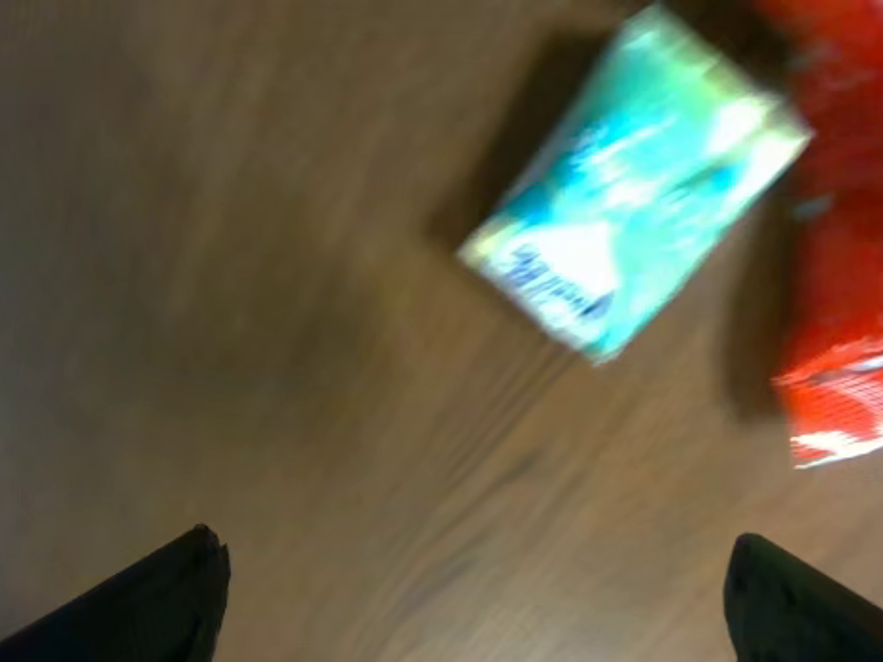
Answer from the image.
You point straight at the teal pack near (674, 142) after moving five centimetres to the right and five centimetres up.
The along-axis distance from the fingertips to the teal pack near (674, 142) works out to nine centimetres.
